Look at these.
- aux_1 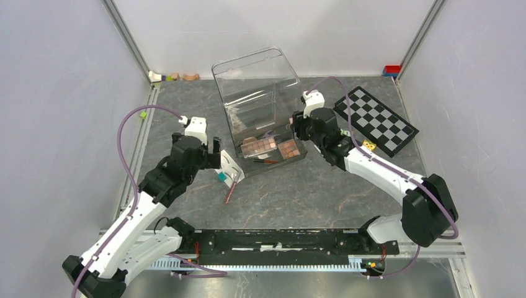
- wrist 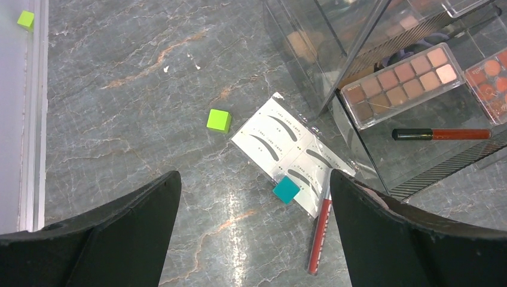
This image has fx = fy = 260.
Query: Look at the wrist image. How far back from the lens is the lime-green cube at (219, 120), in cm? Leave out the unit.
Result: 33.4
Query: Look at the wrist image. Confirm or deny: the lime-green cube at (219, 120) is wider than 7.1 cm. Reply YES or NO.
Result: NO.
